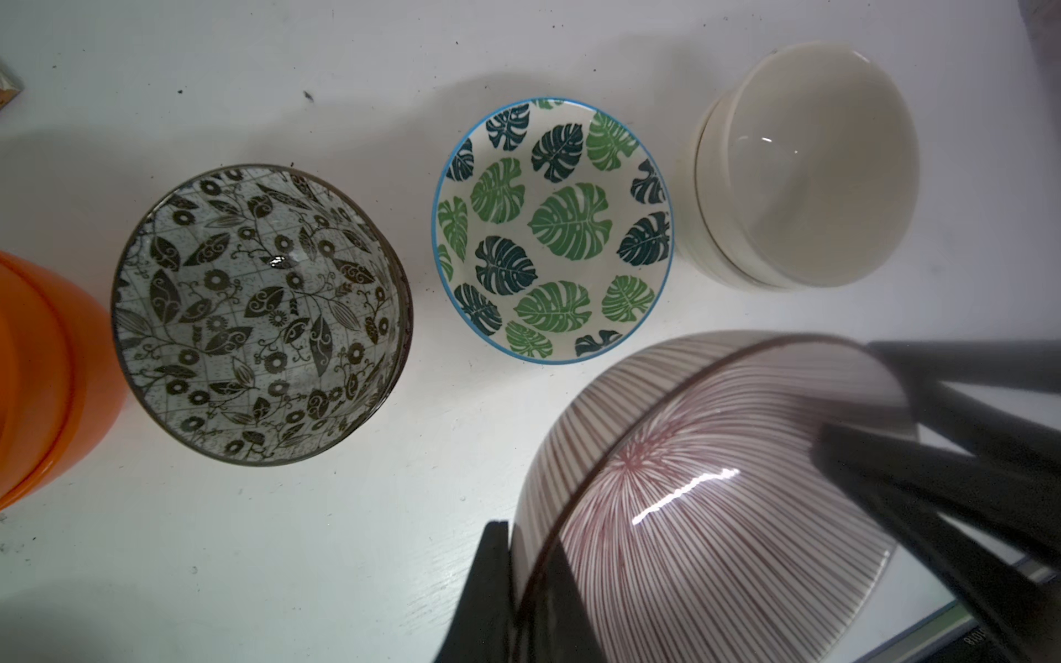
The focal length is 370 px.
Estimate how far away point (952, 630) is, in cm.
29.5
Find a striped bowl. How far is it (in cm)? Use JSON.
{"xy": [705, 487], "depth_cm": 13.3}
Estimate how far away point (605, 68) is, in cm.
26.2
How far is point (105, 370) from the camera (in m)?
0.168
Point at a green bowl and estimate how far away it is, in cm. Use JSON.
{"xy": [551, 229], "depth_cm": 22.8}
